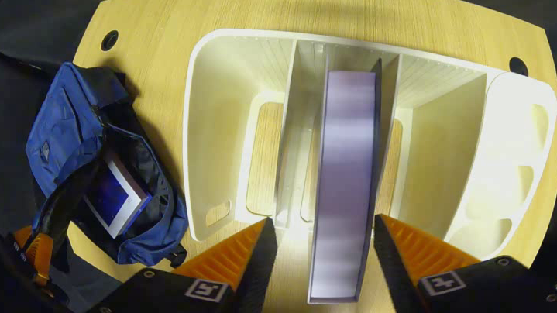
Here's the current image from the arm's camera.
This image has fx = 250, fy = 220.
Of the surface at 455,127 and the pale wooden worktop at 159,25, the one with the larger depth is the pale wooden worktop at 159,25.
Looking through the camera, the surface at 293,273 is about 364 mm away.
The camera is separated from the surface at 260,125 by 349 mm.
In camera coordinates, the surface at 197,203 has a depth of 239 mm.
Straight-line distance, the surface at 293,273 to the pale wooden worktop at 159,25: 547 mm.
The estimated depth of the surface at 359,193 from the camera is 118 mm.
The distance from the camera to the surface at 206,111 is 226 mm.
